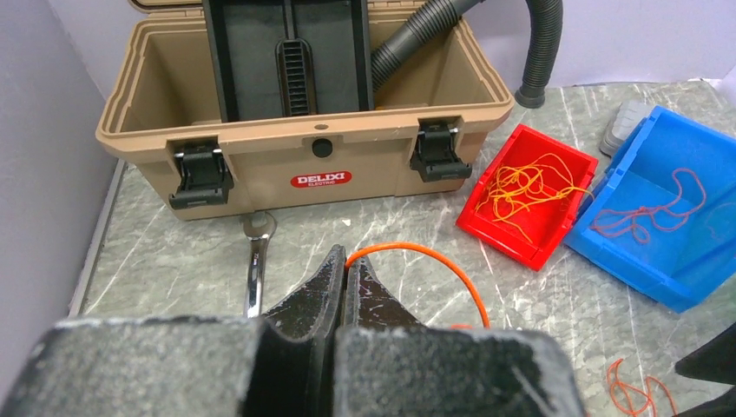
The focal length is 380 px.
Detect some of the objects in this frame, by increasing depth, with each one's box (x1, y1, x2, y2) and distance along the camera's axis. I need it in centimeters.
1. blue plastic bin: [565, 107, 736, 313], 48.6 cm
2. tan toolbox: [96, 0, 514, 220], 48.7 cm
3. black plastic tray: [203, 0, 373, 122], 49.9 cm
4. black corrugated hose: [371, 0, 562, 108], 50.2 cm
5. silver wrench: [243, 212, 277, 318], 51.1 cm
6. red plastic bin: [456, 124, 598, 271], 53.5 cm
7. red string: [591, 168, 706, 244], 54.3 cm
8. yellow string: [476, 153, 592, 242], 56.5 cm

